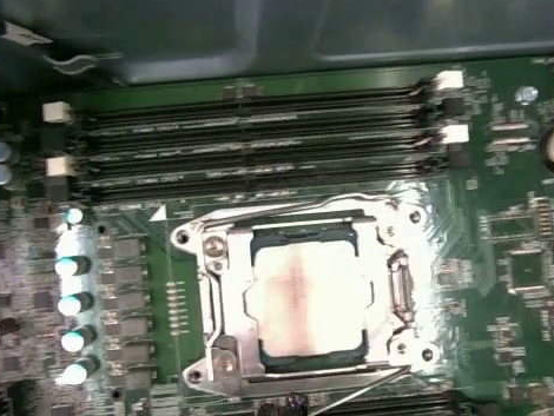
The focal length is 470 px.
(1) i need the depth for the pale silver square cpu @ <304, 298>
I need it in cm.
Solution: about 18.2 cm
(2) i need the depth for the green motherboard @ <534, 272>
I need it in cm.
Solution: about 19.9 cm
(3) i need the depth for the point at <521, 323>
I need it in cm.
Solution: about 19.6 cm
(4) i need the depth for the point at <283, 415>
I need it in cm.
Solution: about 14.7 cm
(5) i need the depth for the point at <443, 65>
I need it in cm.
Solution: about 20.2 cm
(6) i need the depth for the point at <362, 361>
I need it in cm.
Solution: about 18.4 cm
